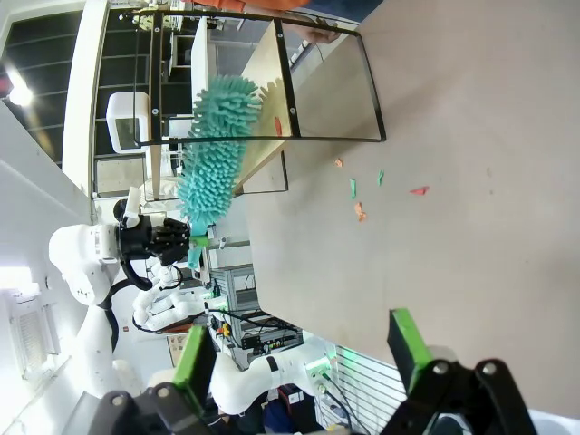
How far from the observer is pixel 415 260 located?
45.4cm

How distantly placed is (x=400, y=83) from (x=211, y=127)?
299 mm

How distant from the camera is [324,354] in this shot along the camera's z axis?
1006 millimetres

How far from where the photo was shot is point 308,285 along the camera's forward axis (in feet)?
2.587

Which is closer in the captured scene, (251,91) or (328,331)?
(251,91)

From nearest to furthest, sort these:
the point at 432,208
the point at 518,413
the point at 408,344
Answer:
the point at 518,413, the point at 408,344, the point at 432,208

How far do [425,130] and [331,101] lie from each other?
10.11 inches

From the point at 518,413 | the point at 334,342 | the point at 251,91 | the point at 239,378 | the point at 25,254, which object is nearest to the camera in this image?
the point at 518,413

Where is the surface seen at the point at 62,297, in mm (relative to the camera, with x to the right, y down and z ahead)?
(-2892, 933, 3344)

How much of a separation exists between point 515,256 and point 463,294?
0.309ft

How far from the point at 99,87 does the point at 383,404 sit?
6273 millimetres

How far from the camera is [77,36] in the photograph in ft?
14.541

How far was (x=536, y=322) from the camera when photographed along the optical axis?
10.72 inches

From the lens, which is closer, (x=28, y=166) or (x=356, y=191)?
(x=356, y=191)

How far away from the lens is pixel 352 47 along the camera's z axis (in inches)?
20.38

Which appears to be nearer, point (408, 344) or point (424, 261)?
point (408, 344)

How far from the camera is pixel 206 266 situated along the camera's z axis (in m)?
2.305

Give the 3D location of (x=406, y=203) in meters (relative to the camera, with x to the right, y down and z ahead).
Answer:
(0.170, -0.030, 0.459)

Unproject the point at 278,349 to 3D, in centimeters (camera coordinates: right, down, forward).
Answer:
(-10.0, 104.9, 259.4)

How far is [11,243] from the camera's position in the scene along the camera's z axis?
84.15 inches

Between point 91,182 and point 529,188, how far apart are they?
6.136 m

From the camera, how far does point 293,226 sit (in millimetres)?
843

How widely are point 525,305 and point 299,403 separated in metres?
2.059
